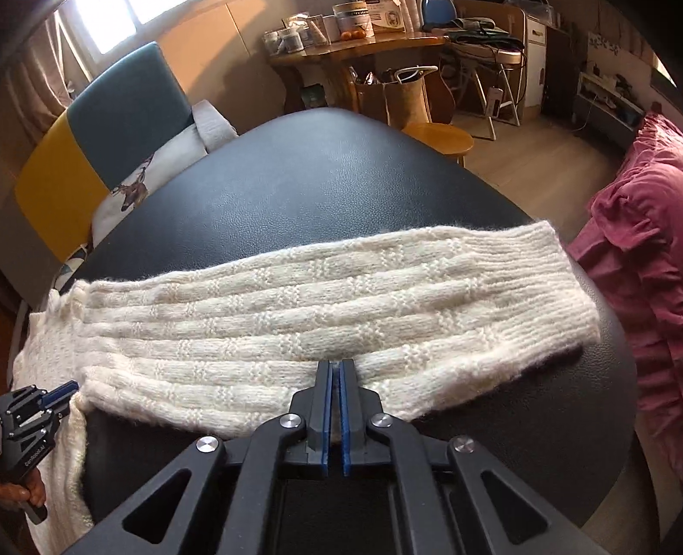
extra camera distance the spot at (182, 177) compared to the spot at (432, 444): 25.3cm
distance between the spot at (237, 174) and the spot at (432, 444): 30.0cm
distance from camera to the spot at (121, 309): 18.1cm
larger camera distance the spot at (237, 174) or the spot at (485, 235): the spot at (237, 174)
